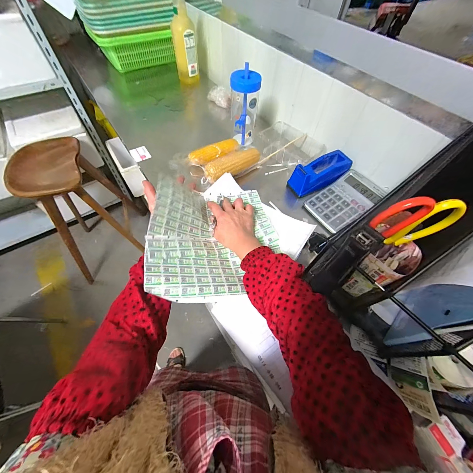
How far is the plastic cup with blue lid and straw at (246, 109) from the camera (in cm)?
60.3
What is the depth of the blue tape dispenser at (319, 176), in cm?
54.7
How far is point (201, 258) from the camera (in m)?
0.367
